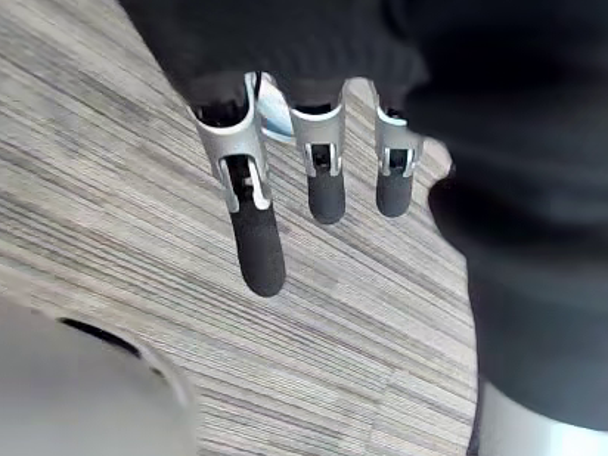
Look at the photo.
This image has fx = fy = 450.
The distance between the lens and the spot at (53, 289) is 0.557 meters.
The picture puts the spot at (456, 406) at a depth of 0.760 meters.
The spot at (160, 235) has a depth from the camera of 0.607 meters.
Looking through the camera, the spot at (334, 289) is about 0.693 meters away.
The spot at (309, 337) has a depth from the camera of 0.669 meters.
